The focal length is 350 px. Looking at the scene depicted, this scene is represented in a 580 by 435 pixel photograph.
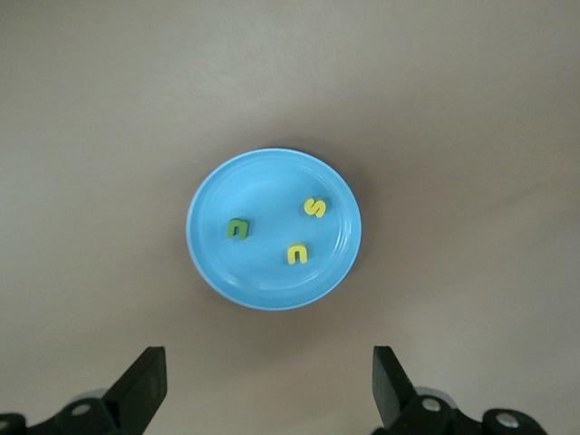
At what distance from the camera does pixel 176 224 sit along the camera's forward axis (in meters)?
0.417

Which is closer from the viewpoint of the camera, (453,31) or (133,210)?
(453,31)

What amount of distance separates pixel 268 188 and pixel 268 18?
0.174 metres

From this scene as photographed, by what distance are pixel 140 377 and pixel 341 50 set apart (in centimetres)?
35.1

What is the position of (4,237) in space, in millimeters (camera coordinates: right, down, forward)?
(-339, 19, 409)

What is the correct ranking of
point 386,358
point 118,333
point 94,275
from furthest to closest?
1. point 118,333
2. point 94,275
3. point 386,358

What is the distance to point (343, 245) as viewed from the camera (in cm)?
42.2

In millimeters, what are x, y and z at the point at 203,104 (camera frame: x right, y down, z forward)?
(-96, -125, 374)

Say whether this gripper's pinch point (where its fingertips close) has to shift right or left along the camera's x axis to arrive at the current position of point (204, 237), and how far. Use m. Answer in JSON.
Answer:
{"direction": "left", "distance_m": 0.093}

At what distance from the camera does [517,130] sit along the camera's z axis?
403 millimetres

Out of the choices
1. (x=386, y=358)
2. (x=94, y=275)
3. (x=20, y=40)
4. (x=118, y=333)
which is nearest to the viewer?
(x=386, y=358)

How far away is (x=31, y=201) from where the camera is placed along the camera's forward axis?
0.397 metres

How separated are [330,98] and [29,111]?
0.318 m

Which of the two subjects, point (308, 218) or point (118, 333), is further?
point (118, 333)

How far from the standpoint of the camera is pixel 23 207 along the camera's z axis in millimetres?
399

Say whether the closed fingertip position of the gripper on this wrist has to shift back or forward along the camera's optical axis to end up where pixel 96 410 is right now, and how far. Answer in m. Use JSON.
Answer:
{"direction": "back", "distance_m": 0.061}

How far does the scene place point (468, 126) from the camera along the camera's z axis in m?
0.398

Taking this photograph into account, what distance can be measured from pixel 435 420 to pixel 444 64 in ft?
1.238

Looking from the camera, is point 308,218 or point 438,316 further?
point 438,316

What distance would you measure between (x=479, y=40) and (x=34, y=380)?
0.696 meters

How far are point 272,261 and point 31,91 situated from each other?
315 mm

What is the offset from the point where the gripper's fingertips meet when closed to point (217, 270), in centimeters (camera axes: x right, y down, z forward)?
(-8.0, -0.3, 26.0)

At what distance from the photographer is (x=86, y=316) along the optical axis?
0.450m

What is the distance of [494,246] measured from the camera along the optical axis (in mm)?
451

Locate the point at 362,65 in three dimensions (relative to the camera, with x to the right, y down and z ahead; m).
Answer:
(0.073, -0.165, 0.371)

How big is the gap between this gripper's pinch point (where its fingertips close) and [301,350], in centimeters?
34.4

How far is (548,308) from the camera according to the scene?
489 millimetres
